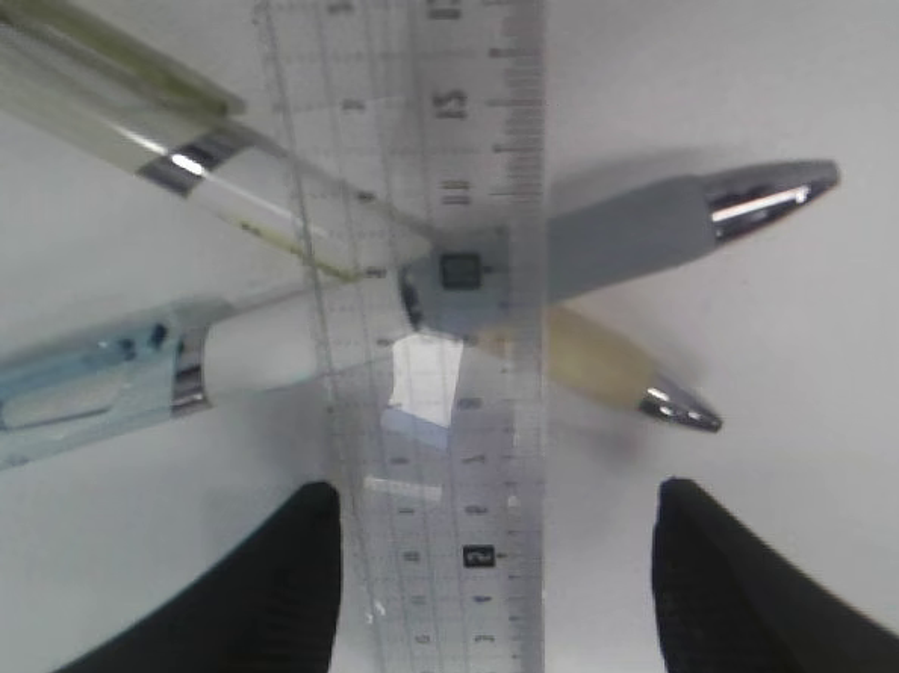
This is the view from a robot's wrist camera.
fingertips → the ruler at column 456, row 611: 2cm
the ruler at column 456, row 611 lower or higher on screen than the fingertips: lower
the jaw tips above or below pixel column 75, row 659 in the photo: above
